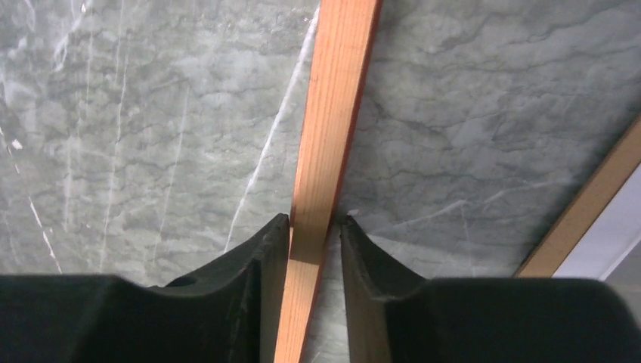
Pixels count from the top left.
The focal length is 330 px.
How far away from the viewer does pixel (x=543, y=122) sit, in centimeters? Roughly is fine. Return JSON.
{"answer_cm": 11}
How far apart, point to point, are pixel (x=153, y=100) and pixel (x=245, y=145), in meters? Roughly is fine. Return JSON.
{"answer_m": 0.05}
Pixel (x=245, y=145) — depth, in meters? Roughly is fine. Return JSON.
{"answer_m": 0.15}
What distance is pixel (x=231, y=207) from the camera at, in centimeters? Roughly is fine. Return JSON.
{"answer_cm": 17}
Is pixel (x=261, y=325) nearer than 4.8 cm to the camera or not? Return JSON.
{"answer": false}
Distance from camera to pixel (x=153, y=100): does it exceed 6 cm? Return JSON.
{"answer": true}
